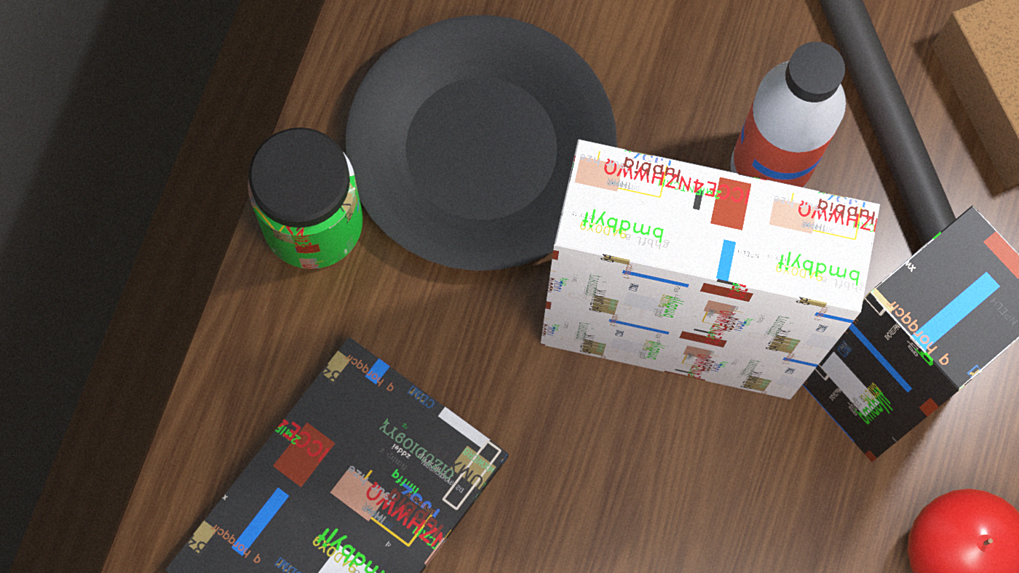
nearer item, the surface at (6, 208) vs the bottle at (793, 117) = bottle at (793, 117)
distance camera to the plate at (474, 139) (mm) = 1117
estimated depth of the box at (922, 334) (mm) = 881
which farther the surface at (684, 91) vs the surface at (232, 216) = surface at (232, 216)
